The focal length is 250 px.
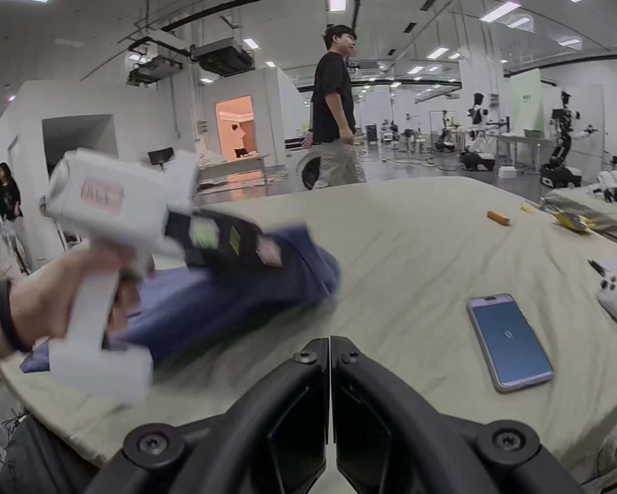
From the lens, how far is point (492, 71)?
14.451ft

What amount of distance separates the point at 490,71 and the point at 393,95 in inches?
132.32

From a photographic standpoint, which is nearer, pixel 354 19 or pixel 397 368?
pixel 397 368

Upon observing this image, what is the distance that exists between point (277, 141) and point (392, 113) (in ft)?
13.138

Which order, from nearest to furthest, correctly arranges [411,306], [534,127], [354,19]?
[411,306] → [534,127] → [354,19]

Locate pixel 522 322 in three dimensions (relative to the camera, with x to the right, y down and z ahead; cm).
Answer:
(26.6, 10.3, 23.1)

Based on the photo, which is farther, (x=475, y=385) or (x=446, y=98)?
(x=446, y=98)

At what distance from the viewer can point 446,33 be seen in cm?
526.3

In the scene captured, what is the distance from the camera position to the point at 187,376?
0.908ft

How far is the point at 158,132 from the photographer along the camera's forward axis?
5540 millimetres

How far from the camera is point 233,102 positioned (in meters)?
6.393

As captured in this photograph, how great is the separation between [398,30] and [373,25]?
938mm

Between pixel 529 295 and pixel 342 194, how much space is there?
79.7 cm

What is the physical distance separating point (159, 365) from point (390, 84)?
9074 mm

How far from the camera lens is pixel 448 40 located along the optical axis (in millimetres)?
5456

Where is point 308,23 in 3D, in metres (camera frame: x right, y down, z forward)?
(-0.245, -7.820, 6.517)

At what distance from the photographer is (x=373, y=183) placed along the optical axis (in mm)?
1123

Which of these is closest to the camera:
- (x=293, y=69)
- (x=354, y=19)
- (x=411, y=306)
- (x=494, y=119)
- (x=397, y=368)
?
(x=397, y=368)

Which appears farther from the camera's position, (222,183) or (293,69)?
(293,69)

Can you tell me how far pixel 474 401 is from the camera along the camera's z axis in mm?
179

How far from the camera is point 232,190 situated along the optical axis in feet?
19.363

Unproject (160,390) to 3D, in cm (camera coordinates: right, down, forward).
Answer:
(-19.1, 18.2, 25.4)

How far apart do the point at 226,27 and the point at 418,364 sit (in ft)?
32.150
